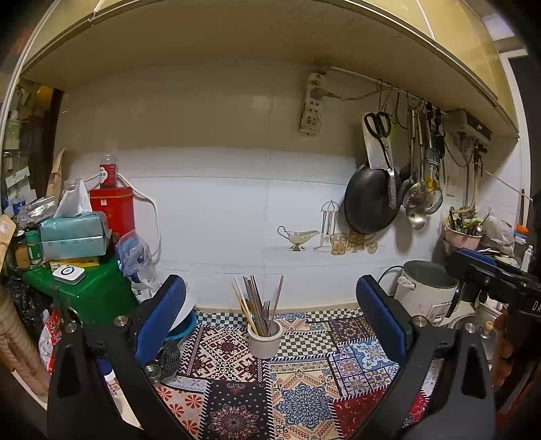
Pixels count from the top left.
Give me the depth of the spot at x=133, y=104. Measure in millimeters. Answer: Roughly 479 mm.
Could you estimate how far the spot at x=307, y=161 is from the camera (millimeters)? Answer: Roughly 588 mm.
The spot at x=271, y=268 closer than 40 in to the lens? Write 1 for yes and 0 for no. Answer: 1
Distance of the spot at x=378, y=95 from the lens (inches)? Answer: Maybe 21.8 in.
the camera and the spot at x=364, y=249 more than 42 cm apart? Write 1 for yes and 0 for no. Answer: 1
